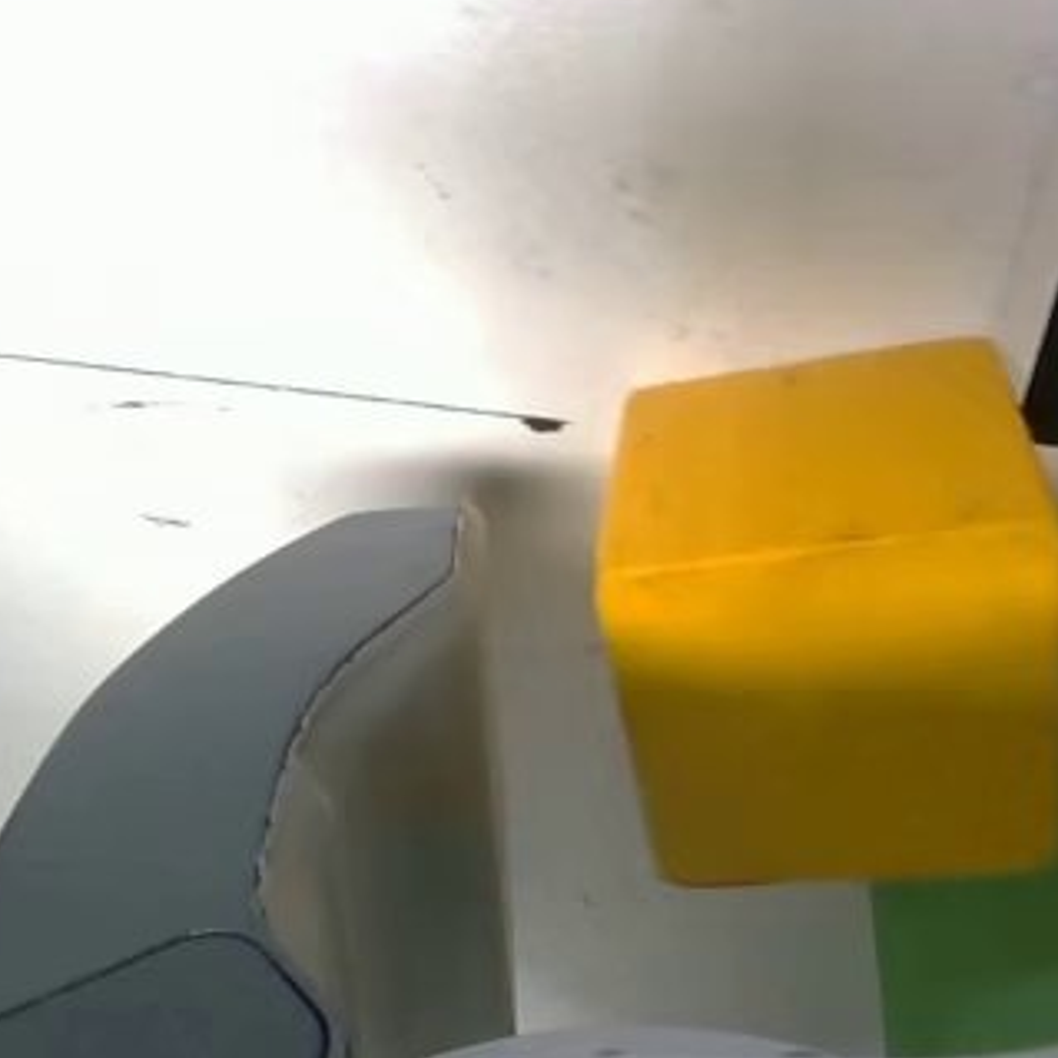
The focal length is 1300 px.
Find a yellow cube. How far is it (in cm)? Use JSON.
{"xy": [840, 605], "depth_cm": 10.9}
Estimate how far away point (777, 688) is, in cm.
11.4
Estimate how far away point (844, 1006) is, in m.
0.192
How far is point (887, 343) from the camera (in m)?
0.135
